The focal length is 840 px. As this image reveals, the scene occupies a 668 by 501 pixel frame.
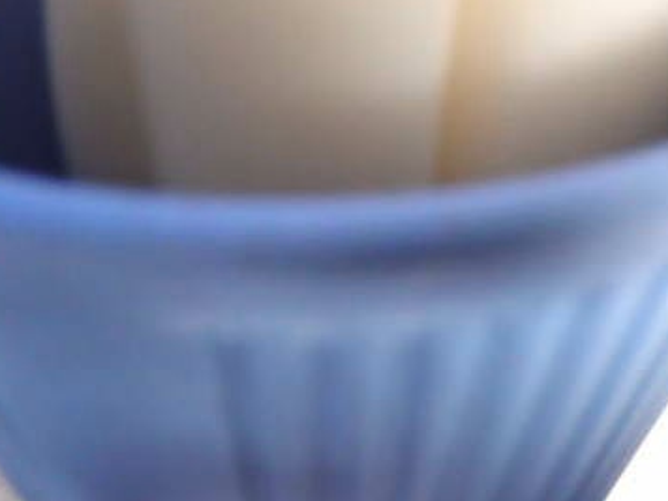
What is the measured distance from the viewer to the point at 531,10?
0.126 metres

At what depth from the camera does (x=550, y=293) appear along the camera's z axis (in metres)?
0.072

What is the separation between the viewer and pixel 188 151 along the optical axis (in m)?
0.132

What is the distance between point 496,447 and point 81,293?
0.040 m

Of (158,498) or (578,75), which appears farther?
(578,75)

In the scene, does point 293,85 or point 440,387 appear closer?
point 440,387

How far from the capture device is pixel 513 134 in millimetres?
132

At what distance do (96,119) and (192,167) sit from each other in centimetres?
1.6

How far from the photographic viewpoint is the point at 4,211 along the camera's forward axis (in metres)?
0.069

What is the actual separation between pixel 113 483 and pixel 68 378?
1.3cm

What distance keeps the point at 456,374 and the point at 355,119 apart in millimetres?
65

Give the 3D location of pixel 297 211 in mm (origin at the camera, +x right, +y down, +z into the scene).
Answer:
(-3, -3, 65)

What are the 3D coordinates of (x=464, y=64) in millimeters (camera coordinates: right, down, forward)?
(19, -27, 128)

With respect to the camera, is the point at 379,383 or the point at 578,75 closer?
the point at 379,383

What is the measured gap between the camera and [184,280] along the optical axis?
66 mm

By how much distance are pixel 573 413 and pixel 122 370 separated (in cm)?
4.2

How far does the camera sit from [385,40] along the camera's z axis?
125mm

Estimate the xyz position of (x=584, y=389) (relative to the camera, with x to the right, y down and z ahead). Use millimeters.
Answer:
(24, 13, 79)

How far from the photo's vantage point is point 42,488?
8.6 centimetres

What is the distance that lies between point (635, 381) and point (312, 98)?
6.6 centimetres

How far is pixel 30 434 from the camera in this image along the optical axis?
0.080m
